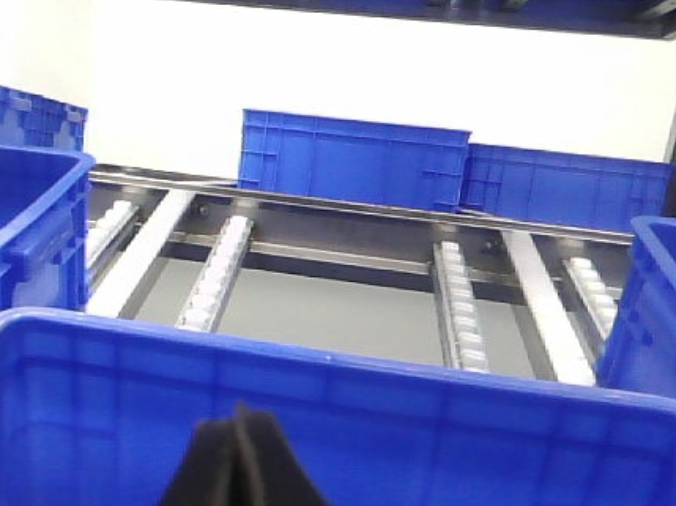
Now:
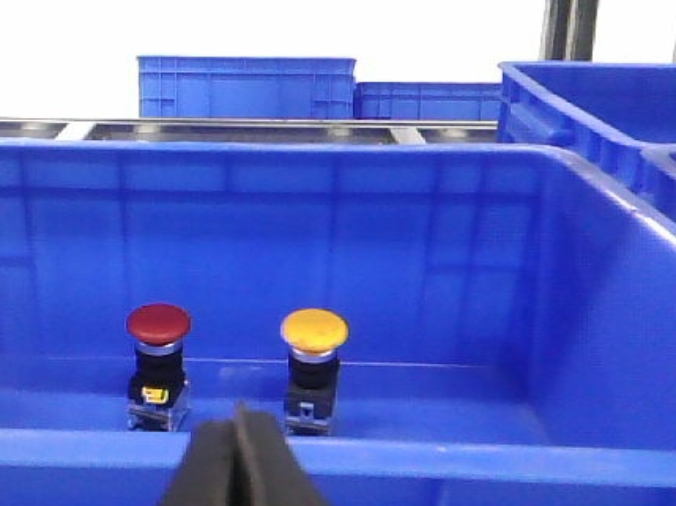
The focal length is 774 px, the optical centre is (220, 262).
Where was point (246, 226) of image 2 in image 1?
[341, 437]
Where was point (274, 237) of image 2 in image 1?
[370, 452]
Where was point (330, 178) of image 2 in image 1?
[439, 406]
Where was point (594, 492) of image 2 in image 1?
out of view
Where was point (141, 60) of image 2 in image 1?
[247, 113]
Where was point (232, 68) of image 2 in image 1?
[339, 129]
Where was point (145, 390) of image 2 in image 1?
out of view
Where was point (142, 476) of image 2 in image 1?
out of view
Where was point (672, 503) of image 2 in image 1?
out of view
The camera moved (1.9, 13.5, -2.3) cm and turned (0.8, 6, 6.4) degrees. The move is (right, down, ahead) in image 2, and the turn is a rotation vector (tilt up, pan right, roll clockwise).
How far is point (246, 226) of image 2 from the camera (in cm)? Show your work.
In image 1: (341, 437)
Lens distortion: small
Without the rotation = (341, 437) rotated by (-0.8, -6, -6.4) degrees = (279, 436)
Parallax in y = 436 - 226 = 210 px
Pixels from centre = 436 - 262 = 174 px
Depth = (focal length * move down - pixels from centre * move ahead) / parallax = (774 * 13.5 - 174 * (-2.3)) / 210 = (10449 - (-400.2)) / 210 = 10849.2 / 210 = 51.7 cm
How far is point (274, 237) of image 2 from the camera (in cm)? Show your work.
In image 1: (370, 452)
Lens distortion: small
Without the rotation = (370, 452) rotated by (-0.8, -6, -6.4) degrees = (308, 447)
Parallax in y = 447 - 237 = 210 px
Pixels from centre = 447 - 262 = 185 px
Depth = (focal length * move down - pixels from centre * move ahead) / parallax = (774 * 13.5 - 185 * (-2.3)) / 210 = (10449 - (-425.5)) / 210 = 10874.5 / 210 = 51.8 cm
